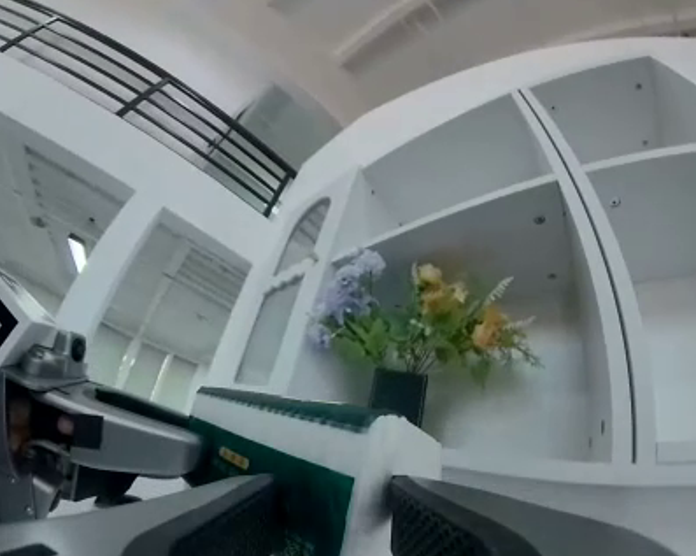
Question: which one is more distant the surface at (400, 463) or the surface at (482, 383)
Answer: the surface at (482, 383)

Question: which one is more distant the surface at (111, 225) or the surface at (149, 388)
Answer: the surface at (149, 388)

Question: which one is more distant the surface at (482, 321) or the surface at (355, 534)
Answer: the surface at (482, 321)

Question: camera to the surface at (239, 541) distance pls
Give it in millimeters.
Answer: 59 millimetres

Question: Straight-line distance, the surface at (482, 321) to the surface at (355, 534)? Give it in millimeters.
Answer: 329 millimetres

Question: How far from the surface at (482, 383) is the surface at (149, 388)? Give it in millimeters.
Answer: 6247 millimetres

Question: What's the spatial distance between the surface at (400, 463) and the surface at (239, 541)? Give it in millimeters.
Answer: 71 millimetres

